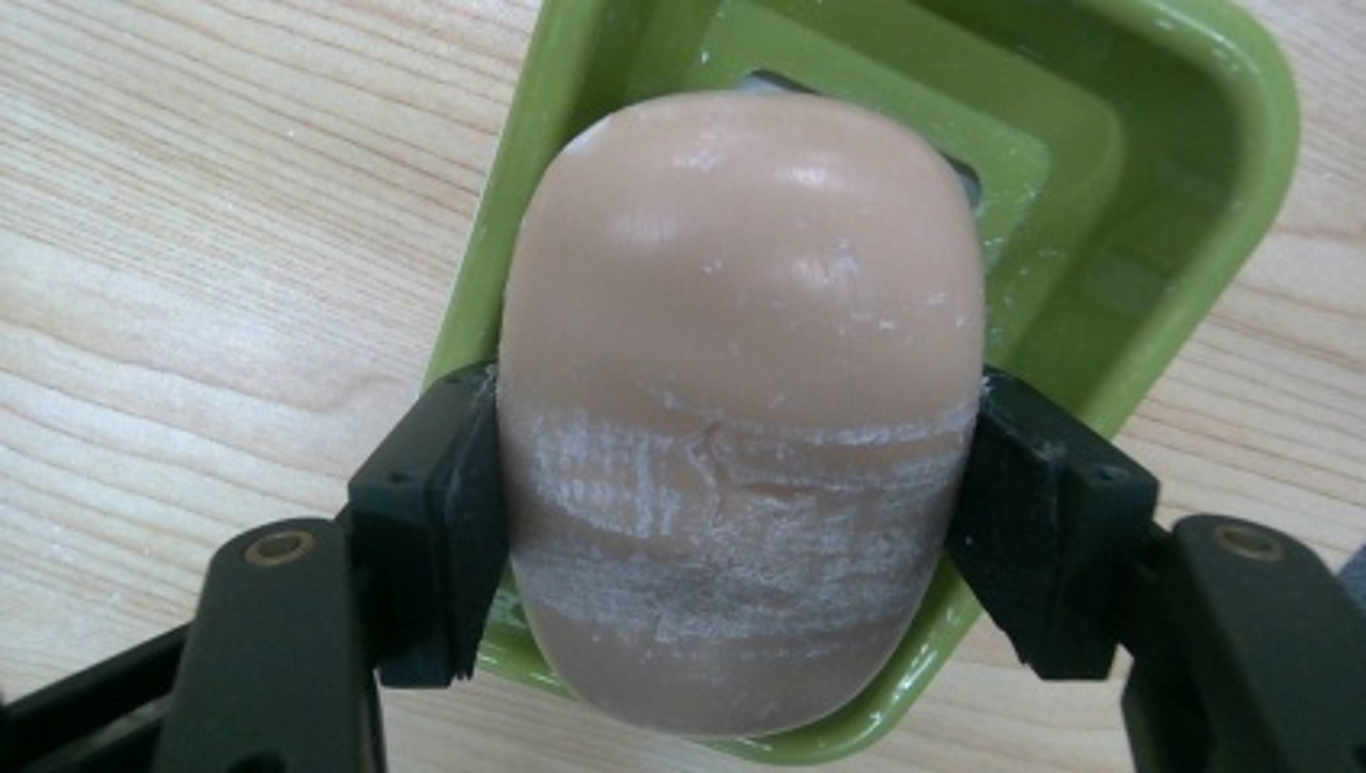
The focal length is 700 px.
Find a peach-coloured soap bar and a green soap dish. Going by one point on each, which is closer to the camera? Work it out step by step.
Peach-coloured soap bar: pixel (742, 355), depth ≈ 6.6 cm
Green soap dish: pixel (1113, 111), depth ≈ 10.2 cm
Depths: 6.6 < 10.2
Answer: peach-coloured soap bar
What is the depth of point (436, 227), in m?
0.13
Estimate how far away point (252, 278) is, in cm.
13.1
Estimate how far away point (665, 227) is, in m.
0.06
